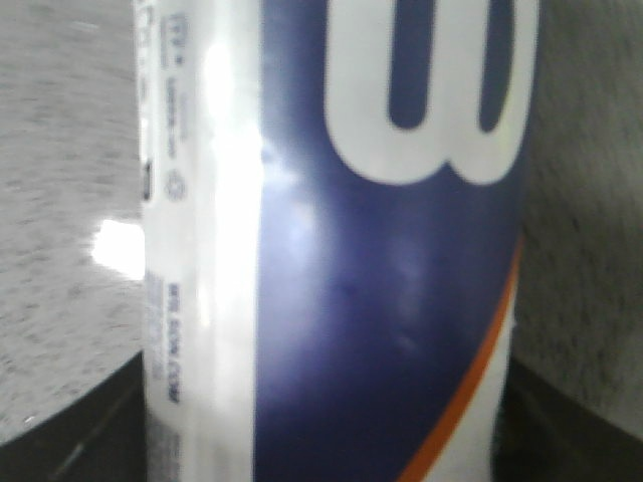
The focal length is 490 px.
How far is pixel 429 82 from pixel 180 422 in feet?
0.185

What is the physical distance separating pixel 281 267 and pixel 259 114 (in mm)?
20

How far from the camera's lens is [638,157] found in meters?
0.161

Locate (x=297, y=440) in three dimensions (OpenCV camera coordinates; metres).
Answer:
(-0.003, 0.029, 0.067)

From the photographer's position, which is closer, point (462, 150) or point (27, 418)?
point (462, 150)

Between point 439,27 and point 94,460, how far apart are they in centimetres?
6.9

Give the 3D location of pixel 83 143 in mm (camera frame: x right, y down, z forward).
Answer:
(-86, -32, 182)

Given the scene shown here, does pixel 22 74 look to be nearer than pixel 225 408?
No

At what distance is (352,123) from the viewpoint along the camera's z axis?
6.3cm

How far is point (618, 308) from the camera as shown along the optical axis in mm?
166

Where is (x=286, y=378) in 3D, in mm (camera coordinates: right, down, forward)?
(-4, 20, 66)

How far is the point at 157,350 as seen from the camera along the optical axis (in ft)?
0.237

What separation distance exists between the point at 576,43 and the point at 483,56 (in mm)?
117

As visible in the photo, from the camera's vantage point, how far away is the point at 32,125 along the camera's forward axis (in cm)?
18.4

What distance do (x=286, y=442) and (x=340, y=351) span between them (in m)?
0.014

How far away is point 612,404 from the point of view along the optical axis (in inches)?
6.63

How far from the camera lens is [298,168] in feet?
0.209

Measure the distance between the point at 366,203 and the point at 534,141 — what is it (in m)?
0.121

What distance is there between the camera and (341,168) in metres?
0.064

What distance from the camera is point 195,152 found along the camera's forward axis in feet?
0.213

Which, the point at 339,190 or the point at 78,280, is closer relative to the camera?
the point at 339,190
